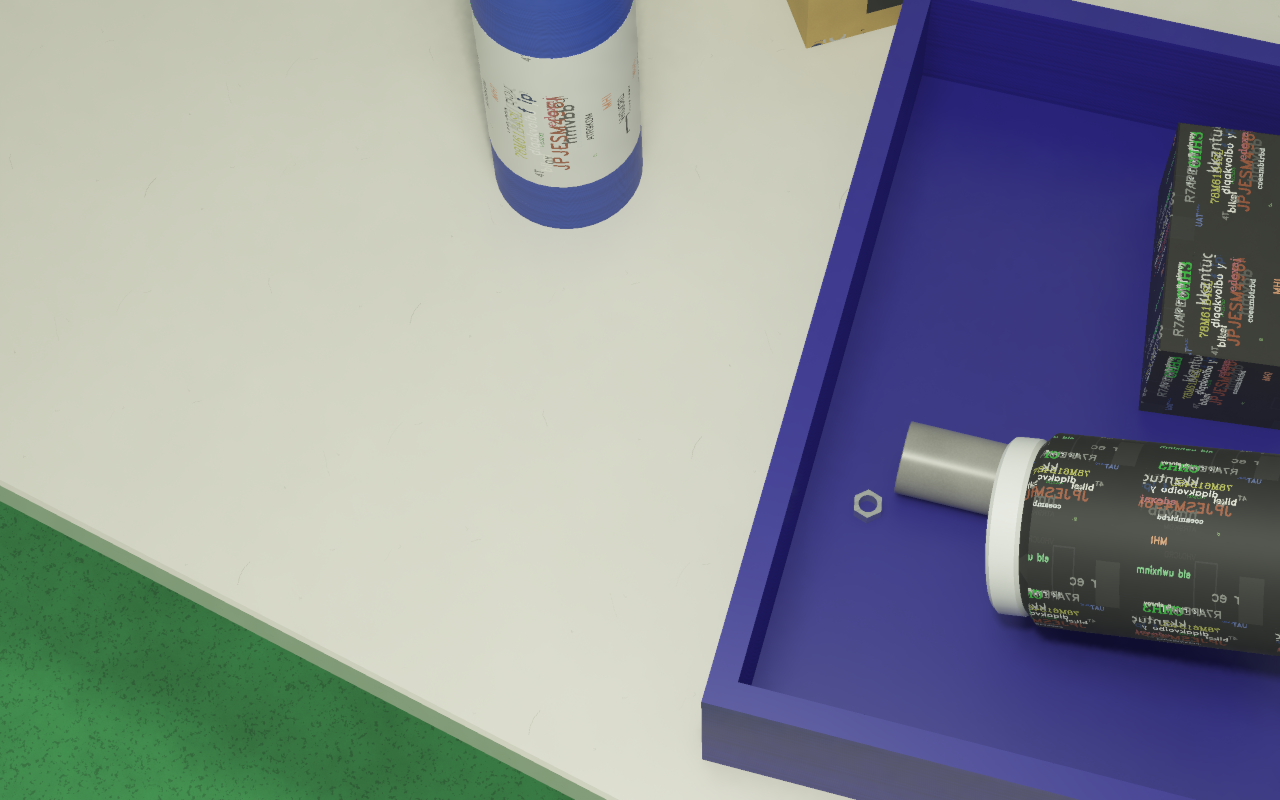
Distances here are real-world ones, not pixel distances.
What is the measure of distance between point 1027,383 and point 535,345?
241 millimetres

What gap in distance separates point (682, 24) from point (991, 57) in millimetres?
166

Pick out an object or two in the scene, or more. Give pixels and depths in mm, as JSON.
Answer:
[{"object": "nut", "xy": [871, 498], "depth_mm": 1205}]

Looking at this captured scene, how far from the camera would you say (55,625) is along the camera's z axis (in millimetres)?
2006

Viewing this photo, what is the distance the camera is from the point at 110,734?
6.441 ft

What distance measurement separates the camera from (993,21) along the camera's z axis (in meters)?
1.260

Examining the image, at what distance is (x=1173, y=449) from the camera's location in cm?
110.0

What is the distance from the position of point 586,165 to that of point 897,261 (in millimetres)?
164

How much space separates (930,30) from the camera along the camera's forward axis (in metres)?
1.282

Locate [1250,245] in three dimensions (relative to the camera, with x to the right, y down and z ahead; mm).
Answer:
(286, -72, 1194)

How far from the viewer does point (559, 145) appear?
1.215 meters

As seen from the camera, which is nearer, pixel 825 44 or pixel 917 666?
pixel 917 666

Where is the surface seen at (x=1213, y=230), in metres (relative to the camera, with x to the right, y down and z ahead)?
(0.270, -0.080, 1.198)

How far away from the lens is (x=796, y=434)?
3.758ft

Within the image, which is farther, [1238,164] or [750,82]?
[750,82]

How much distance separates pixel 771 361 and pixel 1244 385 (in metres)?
0.226

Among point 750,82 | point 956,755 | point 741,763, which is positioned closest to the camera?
point 956,755

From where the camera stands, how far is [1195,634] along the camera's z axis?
1086 millimetres
